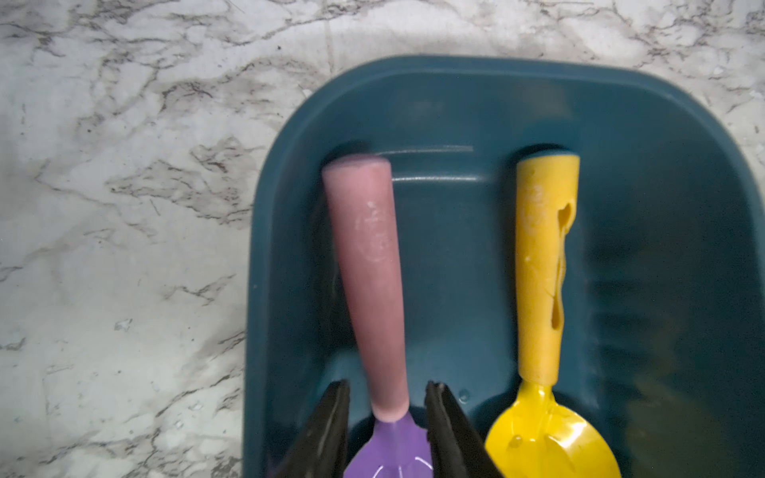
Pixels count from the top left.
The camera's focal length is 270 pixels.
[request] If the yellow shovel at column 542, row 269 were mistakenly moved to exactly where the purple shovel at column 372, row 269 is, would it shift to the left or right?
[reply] left
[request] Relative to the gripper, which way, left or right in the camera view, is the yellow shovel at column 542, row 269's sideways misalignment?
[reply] right
